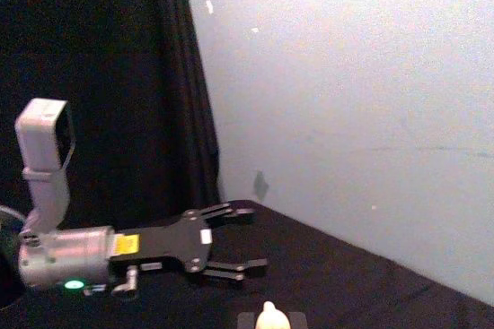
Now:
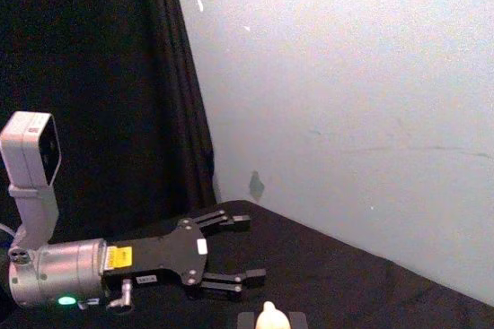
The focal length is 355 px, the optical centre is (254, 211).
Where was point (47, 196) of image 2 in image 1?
[59, 181]
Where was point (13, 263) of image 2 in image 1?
[24, 245]
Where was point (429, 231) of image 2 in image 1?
[430, 230]
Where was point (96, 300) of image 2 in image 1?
[102, 286]
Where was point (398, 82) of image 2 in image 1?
[401, 83]
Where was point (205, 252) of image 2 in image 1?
[209, 242]
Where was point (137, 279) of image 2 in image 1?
[142, 266]
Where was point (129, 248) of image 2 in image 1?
[136, 236]
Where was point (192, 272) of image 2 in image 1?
[196, 260]
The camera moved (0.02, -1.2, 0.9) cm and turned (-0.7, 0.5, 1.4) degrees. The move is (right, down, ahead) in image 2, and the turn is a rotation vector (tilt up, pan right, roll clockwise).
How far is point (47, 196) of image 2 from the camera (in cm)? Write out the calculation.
Same point in image 1: (59, 181)
Lens distortion: small
With the camera's turn undone = (59, 181) rotated by (0.7, -0.5, -1.4) degrees = (54, 181)
Shift in y = 181 - 196 = -15 px
Pixels from centre = 181 - 211 = -30 px
Depth = (focal length * move down - pixels from centre * move ahead) / shift = (355 * (-1.2) - (-30) * 0.9) / (-15) = (-426 - (-27)) / (-15) = -399 / (-15) = 26.6 cm
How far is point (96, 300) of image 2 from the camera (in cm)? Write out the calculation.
Same point in image 1: (102, 286)
Lens distortion: small
With the camera's turn undone = (102, 286) rotated by (0.7, -0.5, -1.4) degrees = (101, 285)
Shift in y = 285 - 300 = -15 px
Pixels from centre = 285 - 211 = 74 px
Depth = (focal length * move down - pixels from centre * move ahead) / shift = (355 * (-1.2) - 74 * 0.9) / (-15) = (-426 - 66.6) / (-15) = -492.6 / (-15) = 32.8 cm
